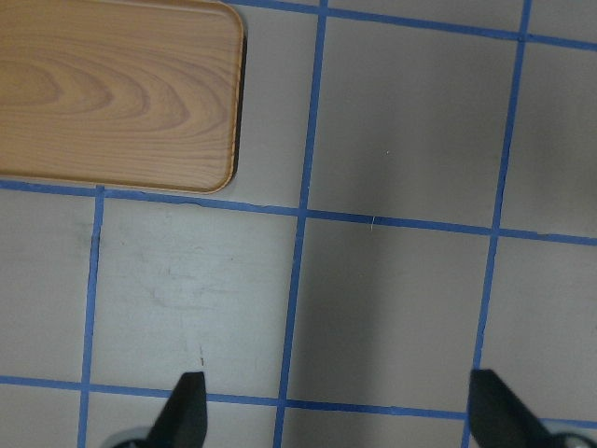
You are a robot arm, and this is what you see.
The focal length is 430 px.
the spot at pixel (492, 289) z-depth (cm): 54
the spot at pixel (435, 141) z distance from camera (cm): 53
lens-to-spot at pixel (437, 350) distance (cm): 54
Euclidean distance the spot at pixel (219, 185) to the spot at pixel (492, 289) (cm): 36
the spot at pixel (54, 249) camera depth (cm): 51
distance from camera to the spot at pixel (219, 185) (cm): 52
